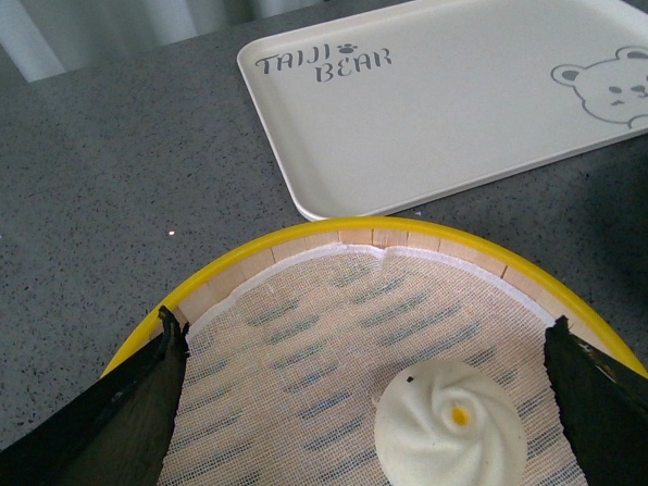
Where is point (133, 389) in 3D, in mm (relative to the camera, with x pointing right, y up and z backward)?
(-34, -26, -75)

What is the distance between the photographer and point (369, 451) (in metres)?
0.17

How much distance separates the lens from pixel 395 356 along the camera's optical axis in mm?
200

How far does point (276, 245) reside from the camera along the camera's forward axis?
0.678ft

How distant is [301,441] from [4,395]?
17.7 centimetres

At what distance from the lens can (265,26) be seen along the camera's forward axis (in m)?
0.49

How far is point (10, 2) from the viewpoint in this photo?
400 mm

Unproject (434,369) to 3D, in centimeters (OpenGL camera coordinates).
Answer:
(4.3, -4.9, -16.9)

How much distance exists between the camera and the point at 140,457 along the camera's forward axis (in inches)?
3.09

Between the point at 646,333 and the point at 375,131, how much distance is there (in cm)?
22.8

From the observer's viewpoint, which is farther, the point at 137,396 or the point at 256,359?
the point at 256,359

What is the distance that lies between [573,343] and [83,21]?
0.53 m

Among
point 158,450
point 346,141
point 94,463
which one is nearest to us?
point 94,463

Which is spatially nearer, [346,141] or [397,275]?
[397,275]

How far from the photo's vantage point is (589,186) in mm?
297

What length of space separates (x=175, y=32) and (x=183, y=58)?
36 millimetres

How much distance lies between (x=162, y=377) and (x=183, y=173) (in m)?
0.28

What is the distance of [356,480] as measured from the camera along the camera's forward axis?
0.17 metres

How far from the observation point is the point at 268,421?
186 mm

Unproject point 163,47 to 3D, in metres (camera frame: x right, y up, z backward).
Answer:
(-0.181, 0.221, -0.490)

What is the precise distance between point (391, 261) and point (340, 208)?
0.304 feet

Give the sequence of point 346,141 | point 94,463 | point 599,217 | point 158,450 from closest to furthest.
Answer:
point 94,463
point 158,450
point 599,217
point 346,141

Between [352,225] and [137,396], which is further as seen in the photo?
[352,225]
